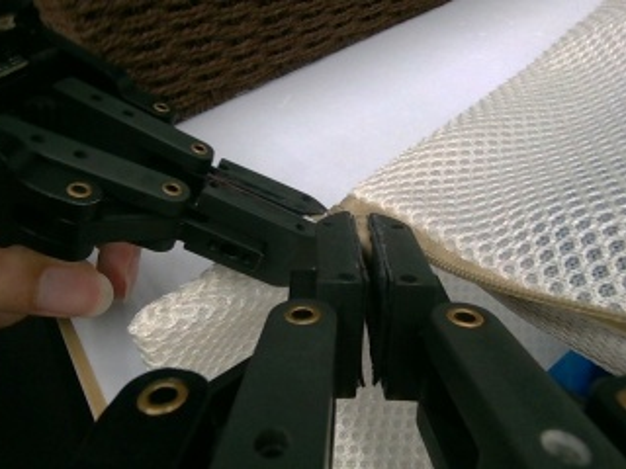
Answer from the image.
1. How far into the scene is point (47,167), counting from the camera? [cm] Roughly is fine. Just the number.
11
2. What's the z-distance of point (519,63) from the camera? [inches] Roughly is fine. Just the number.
11
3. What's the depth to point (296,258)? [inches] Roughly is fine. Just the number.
4
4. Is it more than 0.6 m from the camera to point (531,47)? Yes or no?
no
